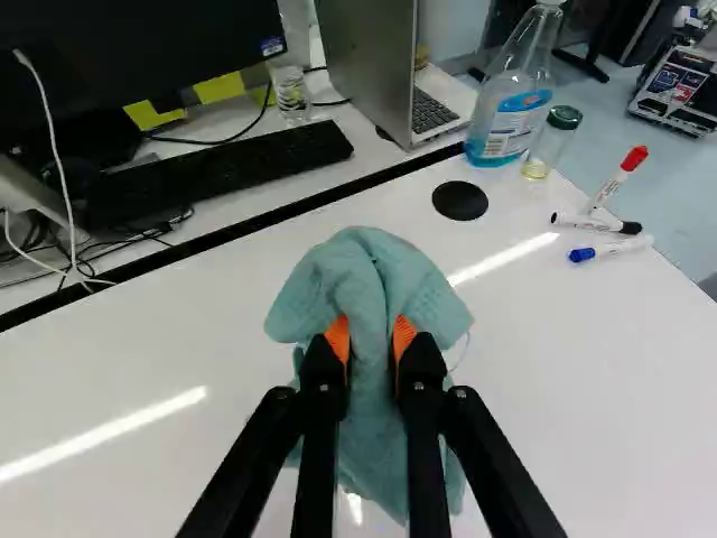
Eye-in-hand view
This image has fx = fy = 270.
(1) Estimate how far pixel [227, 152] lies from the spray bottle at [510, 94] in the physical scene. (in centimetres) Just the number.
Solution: 46.1
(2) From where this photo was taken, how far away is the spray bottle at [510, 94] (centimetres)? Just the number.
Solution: 37.7
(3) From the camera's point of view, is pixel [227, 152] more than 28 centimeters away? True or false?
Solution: true
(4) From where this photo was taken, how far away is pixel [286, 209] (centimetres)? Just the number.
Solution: 44.1
